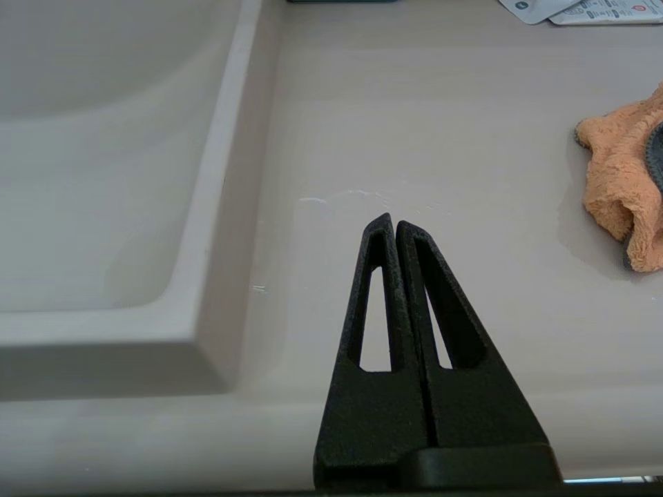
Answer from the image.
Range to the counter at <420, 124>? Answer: 0.329 m
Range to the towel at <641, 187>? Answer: 0.235 m
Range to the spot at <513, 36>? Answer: 0.382 m
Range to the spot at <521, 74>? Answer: 0.353 m
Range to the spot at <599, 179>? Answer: 0.260 m
